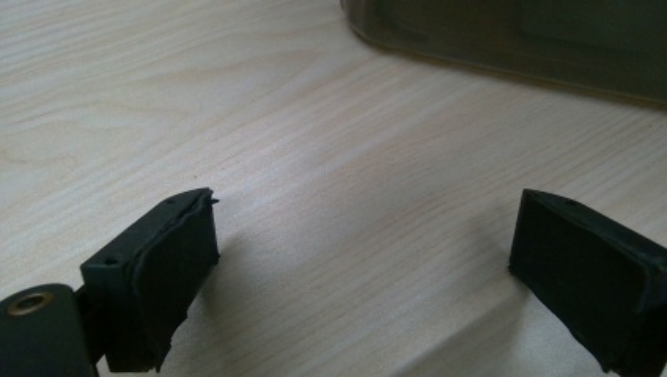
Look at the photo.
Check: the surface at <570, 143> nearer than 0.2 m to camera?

yes

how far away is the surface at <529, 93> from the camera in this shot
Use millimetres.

The camera is 131 mm from the surface at <529, 93>.

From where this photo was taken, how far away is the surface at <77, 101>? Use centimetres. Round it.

13 cm.

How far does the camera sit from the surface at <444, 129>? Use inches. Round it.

5 in from the camera.

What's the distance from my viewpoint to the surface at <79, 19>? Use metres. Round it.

It's roughly 0.15 m from the lens.

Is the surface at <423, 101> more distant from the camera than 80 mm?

yes

